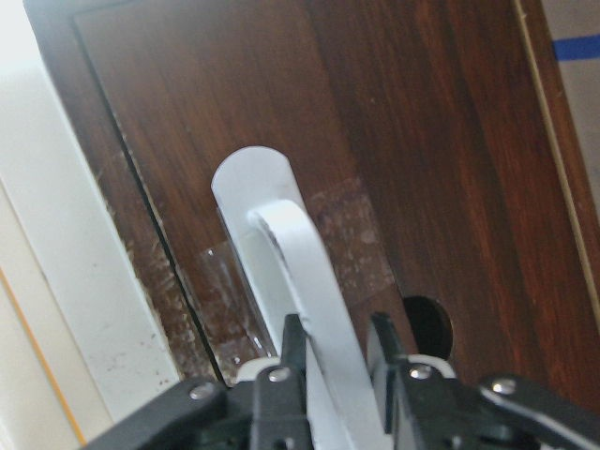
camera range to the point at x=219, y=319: 16.0 centimetres
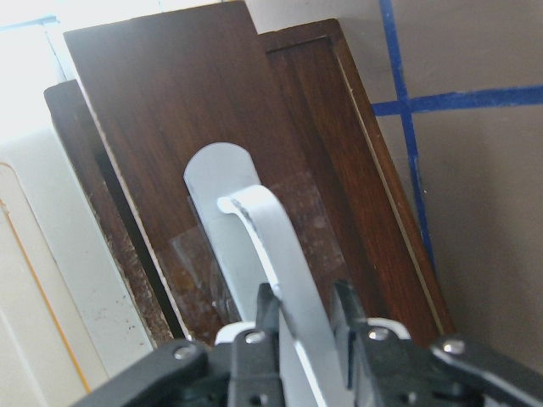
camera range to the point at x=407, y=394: 7.9 centimetres
